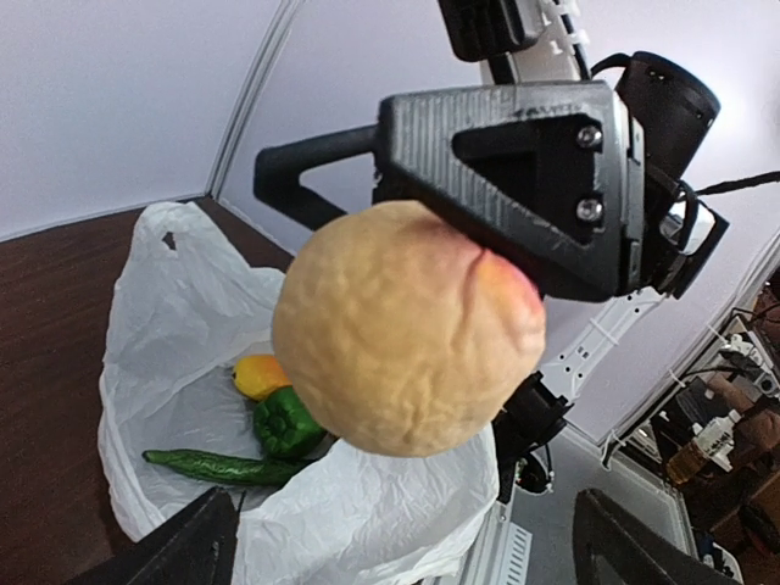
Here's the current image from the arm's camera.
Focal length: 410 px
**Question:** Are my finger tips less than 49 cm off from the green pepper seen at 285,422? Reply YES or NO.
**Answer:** YES

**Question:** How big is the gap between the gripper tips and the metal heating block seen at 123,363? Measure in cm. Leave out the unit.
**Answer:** no metal heating block visible

